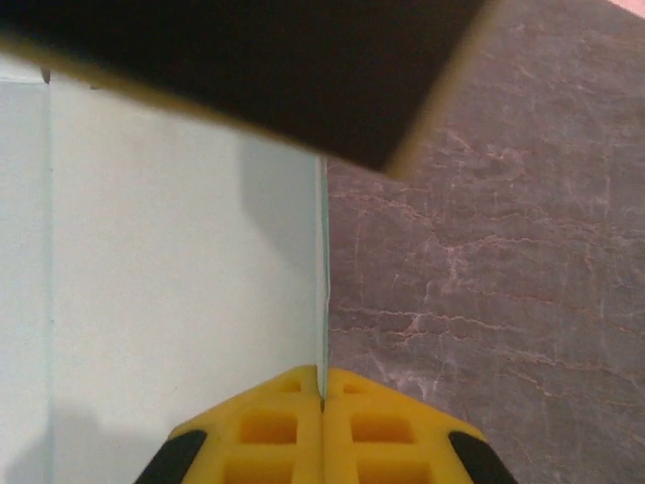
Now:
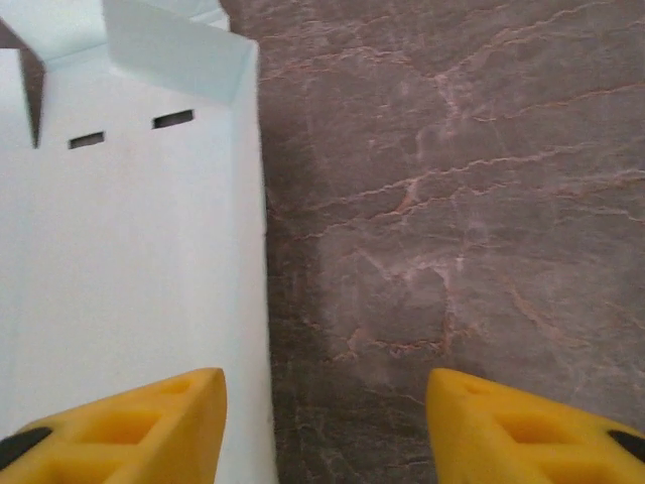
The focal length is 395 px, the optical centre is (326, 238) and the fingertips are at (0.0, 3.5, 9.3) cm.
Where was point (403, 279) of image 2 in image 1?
[396, 384]
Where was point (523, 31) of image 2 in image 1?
[503, 241]
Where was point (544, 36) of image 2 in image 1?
[514, 250]
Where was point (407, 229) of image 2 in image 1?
[406, 348]
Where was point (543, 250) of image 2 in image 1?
[486, 392]
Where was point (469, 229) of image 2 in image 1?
[446, 362]
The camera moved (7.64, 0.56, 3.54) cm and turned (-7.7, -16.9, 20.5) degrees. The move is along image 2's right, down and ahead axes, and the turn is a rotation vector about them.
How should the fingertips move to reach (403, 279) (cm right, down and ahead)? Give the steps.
Same point in image 1: (396, 384)
Lens distortion: small
With the camera's turn undone = (396, 384) rotated by (7.7, 16.9, -20.5) degrees = (563, 283)
Shift in x = 563 - 403 = 160 px
Pixels from centre = 563 - 326 = 237 px
Depth = (focal length * move right - pixels from centre * move ahead) / shift = (395 * 7.64 - 237 * 3.54) / 160 = (3017.8 - 838.98) / 160 = 2178.82 / 160 = 13.6 cm
Right of the camera = (x - centre x) * depth / focal length = (403 - 326) * 13.6 / 395 = 2.7 cm
Down from the camera = (y - centre y) * depth / focal length = (279 - 238) * 13.6 / 395 = 1.4 cm
From the fingertips = (right, down, depth) - fingertips = (2.7, 1.4, 13.6) - (0.0, 3.5, 9.3) = (2.7, -2.1, 4.3) cm
Between the fingers? no
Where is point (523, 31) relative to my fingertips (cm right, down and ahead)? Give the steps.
Same point in image 1: (503, 241)
Lens distortion: small
With the camera's turn undone = (503, 241) rotated by (7.7, 16.9, -20.5) degrees = (649, 83)
Shift in x = 649 - 523 = 126 px
Pixels from centre = 649 - 326 = 323 px
Depth = (focal length * move right - pixels from centre * move ahead) / shift = (395 * 7.64 - 323 * 3.54) / 126 = (3017.8 - 1143.42) / 126 = 1874.38 / 126 = 14.9 cm
Right of the camera = (x - centre x) * depth / focal length = (523 - 326) * 14.9 / 395 = 7.4 cm
Down from the camera = (y - centre y) * depth / focal length = (31 - 238) * 14.9 / 395 = -7.8 cm
From the fingertips = (right, down, depth) - fingertips = (7.4, -7.8, 14.9) - (0.0, 3.5, 9.3) = (7.4, -11.3, 5.6) cm
Between the fingers? no
